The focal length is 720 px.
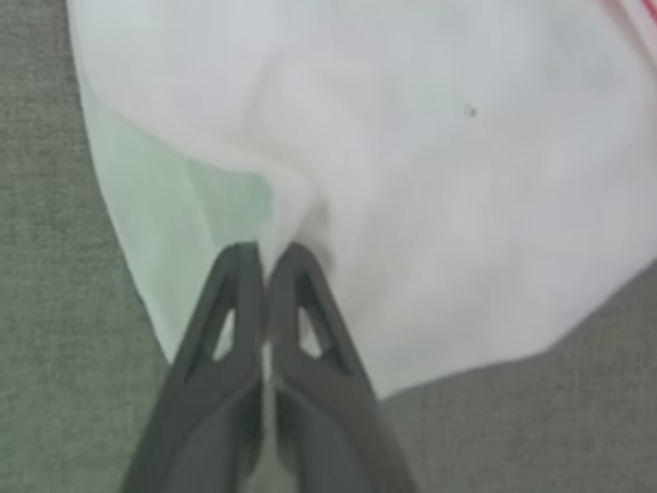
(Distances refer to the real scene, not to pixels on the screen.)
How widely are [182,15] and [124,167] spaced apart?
1.21 inches

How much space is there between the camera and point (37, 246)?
13.3 cm

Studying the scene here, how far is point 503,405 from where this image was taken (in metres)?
0.17

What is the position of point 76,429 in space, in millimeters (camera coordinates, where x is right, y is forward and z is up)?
(-49, 142, -36)

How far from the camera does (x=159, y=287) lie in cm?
13.9

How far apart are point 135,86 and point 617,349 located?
0.428 ft

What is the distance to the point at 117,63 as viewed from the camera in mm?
126

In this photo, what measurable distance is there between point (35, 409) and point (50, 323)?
1.7 cm

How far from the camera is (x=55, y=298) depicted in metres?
0.14

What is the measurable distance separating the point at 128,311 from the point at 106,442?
26 millimetres

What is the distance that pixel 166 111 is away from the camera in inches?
5.04

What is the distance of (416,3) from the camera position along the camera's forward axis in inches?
5.46

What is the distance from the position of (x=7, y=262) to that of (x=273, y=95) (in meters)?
0.06

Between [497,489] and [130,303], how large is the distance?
0.328 feet

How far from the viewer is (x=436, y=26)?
0.455ft

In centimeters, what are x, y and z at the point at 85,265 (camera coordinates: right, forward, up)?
(-4.7, 13.7, -0.4)

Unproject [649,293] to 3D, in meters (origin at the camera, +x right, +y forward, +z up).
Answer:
(0.078, 0.183, -0.011)

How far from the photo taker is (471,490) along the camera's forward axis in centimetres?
17.9
